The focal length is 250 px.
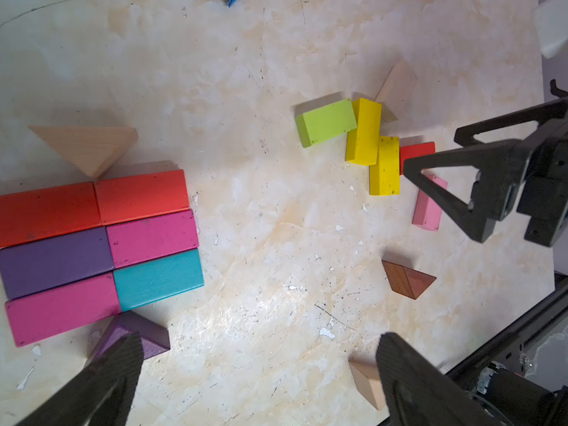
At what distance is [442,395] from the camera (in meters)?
0.072

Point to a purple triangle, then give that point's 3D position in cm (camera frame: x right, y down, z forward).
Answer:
(150, 334), at (-9.5, 8.0, 17.1)

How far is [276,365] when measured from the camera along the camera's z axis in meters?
0.249

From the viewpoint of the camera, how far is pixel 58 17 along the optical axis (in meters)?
0.149

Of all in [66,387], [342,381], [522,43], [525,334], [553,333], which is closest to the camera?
[66,387]

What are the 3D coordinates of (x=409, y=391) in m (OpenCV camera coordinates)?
(0.039, 0.052, 0.085)

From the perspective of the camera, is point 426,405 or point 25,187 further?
point 25,187

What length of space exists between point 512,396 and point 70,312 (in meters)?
0.510

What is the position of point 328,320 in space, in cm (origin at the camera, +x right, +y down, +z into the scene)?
(4.6, 10.6, 27.7)

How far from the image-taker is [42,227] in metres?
0.142

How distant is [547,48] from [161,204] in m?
0.266

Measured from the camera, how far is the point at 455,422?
6.7 cm

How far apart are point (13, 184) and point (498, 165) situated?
1.024 feet

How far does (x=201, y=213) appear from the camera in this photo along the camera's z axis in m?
0.204

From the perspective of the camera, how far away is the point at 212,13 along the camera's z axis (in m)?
0.198

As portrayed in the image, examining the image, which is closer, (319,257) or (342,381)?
(319,257)

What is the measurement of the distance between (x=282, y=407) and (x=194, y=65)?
1.007ft

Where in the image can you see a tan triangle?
(89, 147)

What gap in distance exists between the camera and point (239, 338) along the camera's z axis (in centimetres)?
22.8
